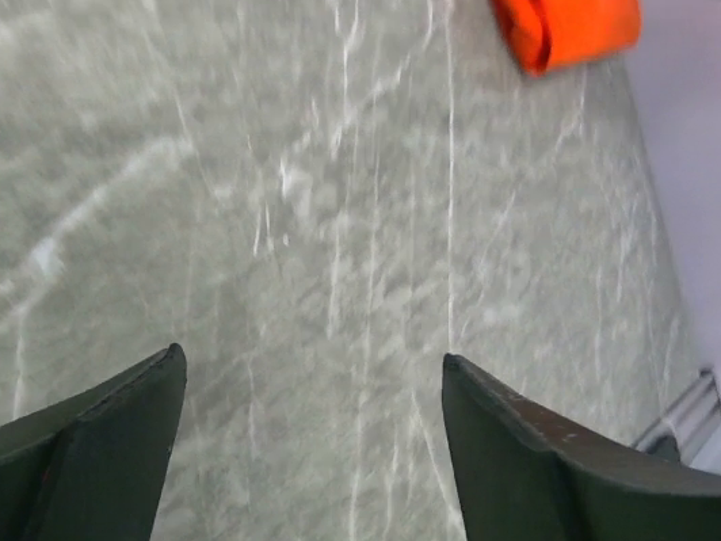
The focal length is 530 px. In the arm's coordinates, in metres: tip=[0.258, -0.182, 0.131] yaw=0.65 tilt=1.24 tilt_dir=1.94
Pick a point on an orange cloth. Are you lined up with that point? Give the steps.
Orange cloth: pixel (559, 18)
Going straight down, the gripper lands at: (159, 390)
Error right in the picture ≈ 0.290 m
Error up in the picture ≈ 0.330 m
Picture right, in the arm's axes = (cos(yaw), sin(yaw)) = (cos(0.65), sin(0.65)) = (0.796, 0.605)
Picture up, in the arm's axes = (-sin(yaw), cos(yaw)) = (-0.605, 0.796)
Move = error right × picture right + error up × picture up = 0.290 × (0.796, 0.605) + 0.330 × (-0.605, 0.796) = (0.031, 0.438) m
Goal = tip + move = (0.258, -0.182) + (0.031, 0.438) = (0.289, 0.256) m
Distance to move = √(0.031² + 0.438²) = 0.439 m
Lined up (within 0.02 m)? 0.439 ≥ 0.02, so no
